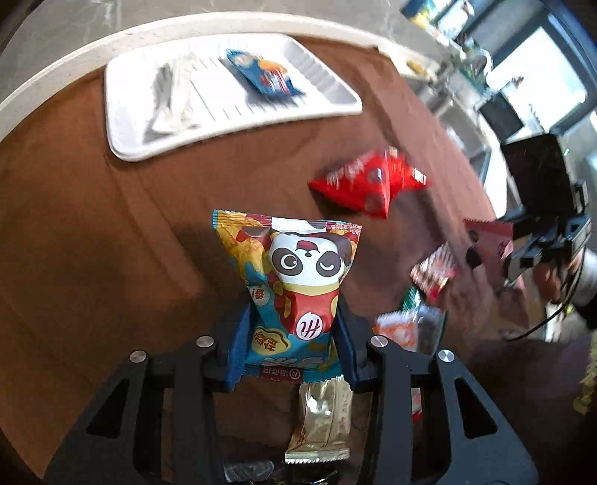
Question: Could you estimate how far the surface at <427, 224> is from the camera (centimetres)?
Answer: 25.9

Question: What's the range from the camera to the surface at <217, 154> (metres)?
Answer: 0.179

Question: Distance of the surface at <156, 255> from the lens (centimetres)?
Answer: 13.7

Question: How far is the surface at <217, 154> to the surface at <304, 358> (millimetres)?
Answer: 167

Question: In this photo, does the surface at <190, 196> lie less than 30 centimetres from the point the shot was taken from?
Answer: Yes.

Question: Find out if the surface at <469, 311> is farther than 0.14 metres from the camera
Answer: Yes.

